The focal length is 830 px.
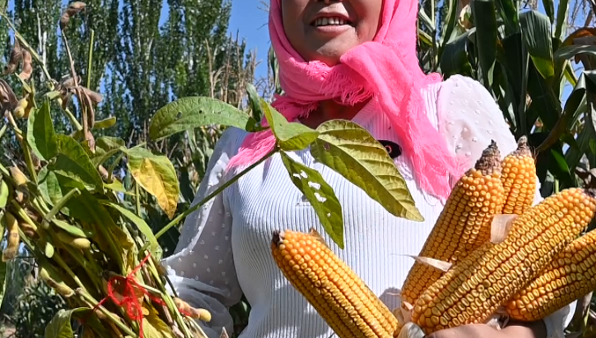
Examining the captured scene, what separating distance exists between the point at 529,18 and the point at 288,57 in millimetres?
596

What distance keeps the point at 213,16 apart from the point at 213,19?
0.07 m

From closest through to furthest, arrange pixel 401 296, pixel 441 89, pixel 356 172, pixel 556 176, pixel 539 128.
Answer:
1. pixel 356 172
2. pixel 401 296
3. pixel 441 89
4. pixel 556 176
5. pixel 539 128

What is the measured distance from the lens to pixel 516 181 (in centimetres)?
105

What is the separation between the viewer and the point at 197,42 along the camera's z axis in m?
13.6

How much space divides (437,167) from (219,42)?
13.1 metres

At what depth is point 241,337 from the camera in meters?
1.36

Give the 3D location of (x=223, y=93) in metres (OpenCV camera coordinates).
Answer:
(-0.34, -0.34, 3.78)

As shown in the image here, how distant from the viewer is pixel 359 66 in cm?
137

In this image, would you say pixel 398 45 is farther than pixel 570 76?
No

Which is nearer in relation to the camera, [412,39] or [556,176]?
[412,39]

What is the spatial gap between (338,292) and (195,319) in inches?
8.0

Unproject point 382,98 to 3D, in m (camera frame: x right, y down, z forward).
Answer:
(0.14, -0.12, 1.36)

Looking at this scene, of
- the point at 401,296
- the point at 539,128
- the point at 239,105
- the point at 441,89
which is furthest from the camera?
the point at 239,105

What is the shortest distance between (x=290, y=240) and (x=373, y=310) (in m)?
0.13

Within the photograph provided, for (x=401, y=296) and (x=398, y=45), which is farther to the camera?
(x=398, y=45)

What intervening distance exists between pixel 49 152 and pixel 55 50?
11.7m

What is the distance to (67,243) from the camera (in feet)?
2.96

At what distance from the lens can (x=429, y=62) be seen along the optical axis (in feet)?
8.21

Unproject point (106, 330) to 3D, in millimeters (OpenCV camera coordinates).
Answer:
(-219, 185, 942)

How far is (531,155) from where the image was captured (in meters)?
1.08

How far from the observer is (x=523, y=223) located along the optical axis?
1015 mm

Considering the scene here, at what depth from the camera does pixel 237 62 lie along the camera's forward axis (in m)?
4.18
